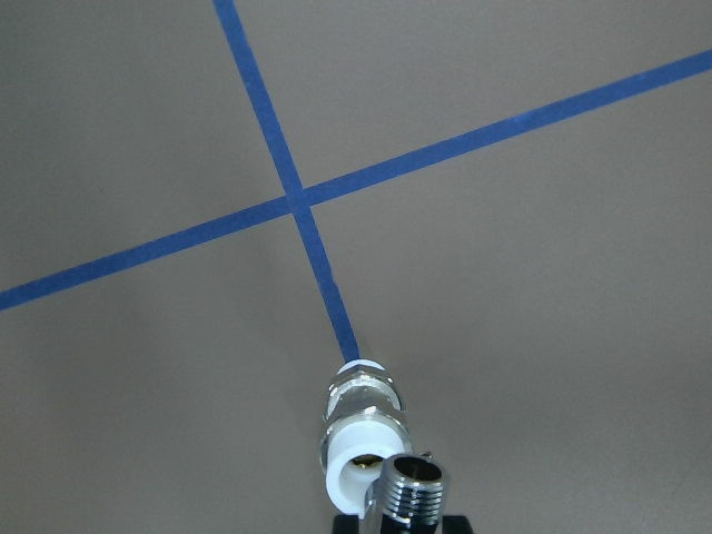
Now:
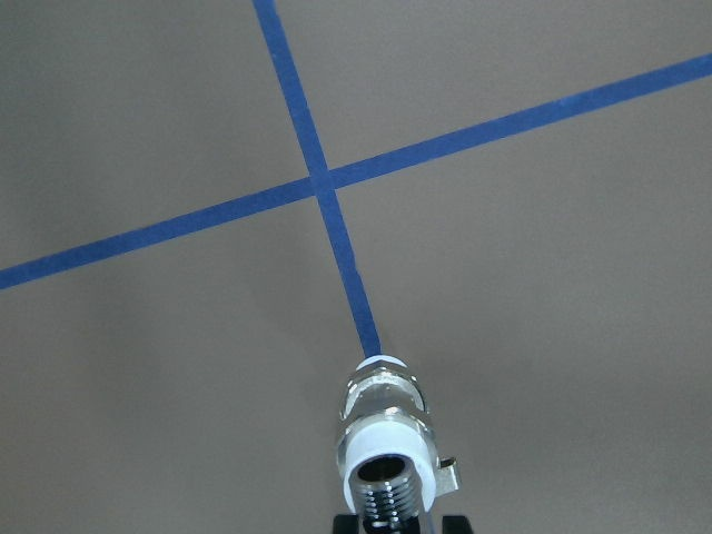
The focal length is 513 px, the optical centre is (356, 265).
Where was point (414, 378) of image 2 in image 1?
[390, 380]
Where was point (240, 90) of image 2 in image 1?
[217, 117]
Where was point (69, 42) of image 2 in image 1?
[51, 76]
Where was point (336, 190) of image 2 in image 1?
[311, 207]
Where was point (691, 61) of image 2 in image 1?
[630, 79]
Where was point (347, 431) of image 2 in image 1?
[328, 431]
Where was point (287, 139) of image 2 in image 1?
[263, 161]
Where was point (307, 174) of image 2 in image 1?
[283, 193]
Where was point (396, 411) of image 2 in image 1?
[374, 411]
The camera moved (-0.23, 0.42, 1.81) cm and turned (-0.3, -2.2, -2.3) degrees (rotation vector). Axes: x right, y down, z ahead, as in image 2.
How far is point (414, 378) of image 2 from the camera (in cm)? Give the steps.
Same point in image 1: (390, 380)
Lens distortion: small
Without the rotation = (390, 380) rotated by (0.3, 2.2, 2.3) degrees = (405, 379)
Disparity in x = 405 - 414 = -9 px, too small to triangulate
Depth by eye ≈ 27.0 cm
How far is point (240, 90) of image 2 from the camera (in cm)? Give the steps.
Same point in image 1: (217, 117)
Lens distortion: small
Without the rotation = (217, 117) rotated by (0.3, 2.2, 2.3) degrees = (244, 110)
Disparity in y = 110 - 90 = 20 px
Pixels from centre = 110 - 265 = -155 px
Depth = (focal length × move down - pixels from centre × move ahead) / disparity = (513 × 0.42 - (-155) × 1.81) / 20 = (215.46 - (-280.55)) / 20 = 496.01 / 20 = 24.8 cm
